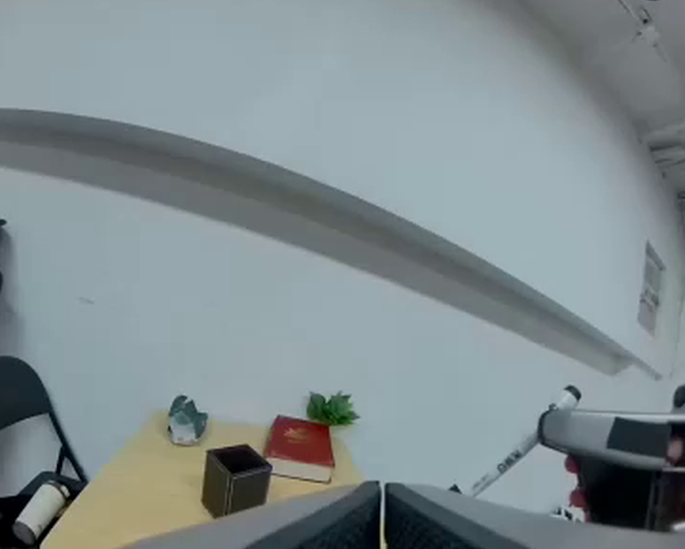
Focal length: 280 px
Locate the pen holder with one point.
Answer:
(235, 476)
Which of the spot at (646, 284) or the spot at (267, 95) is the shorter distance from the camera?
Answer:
the spot at (267, 95)
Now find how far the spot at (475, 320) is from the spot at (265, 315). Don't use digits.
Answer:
eighty-one centimetres
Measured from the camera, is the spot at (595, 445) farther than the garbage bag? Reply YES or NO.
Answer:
not in this picture
